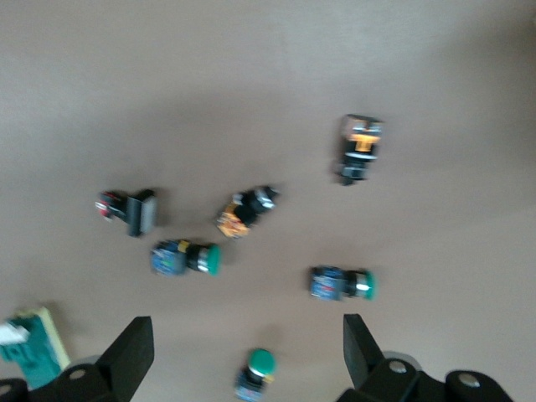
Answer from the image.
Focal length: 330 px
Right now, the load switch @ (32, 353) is 41.7 cm from the gripper tips.
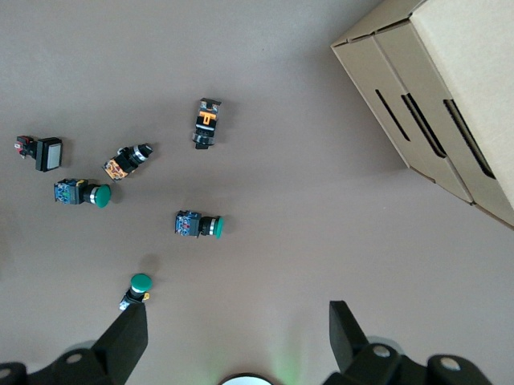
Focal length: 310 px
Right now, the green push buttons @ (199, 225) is 37.9 cm from the gripper tips.
